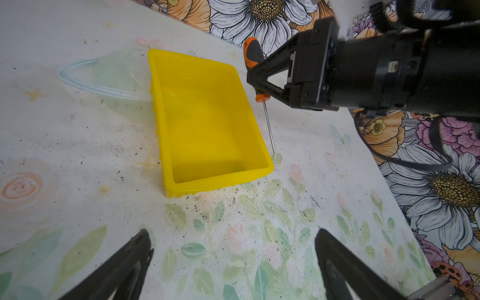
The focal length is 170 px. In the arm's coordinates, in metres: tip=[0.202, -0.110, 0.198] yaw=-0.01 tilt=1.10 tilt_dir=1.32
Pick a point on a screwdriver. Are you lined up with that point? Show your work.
Screwdriver: at (254, 56)
Spot straight below the gripper: (173, 255)
Error right in the image ≈ 0.034 m
Error up in the image ≈ 0.204 m
Image right, in the arm's axes = (cos(yaw), sin(yaw)) = (cos(-0.01), sin(-0.01)) = (1.000, -0.010)
Image up, in the arm's axes = (-sin(yaw), cos(yaw)) = (0.010, 1.000)
Move = error right · image right + error up · image up = 0.034 · (1.000, -0.010) + 0.204 · (0.010, 1.000) = (0.036, 0.204) m
Target = tip + move = (0.202, -0.110) + (0.036, 0.204) = (0.238, 0.094) m
Distance to move = √(0.036² + 0.204²) = 0.207 m
Lined up (within 0.02 m)? 0.207 ≥ 0.02, so no
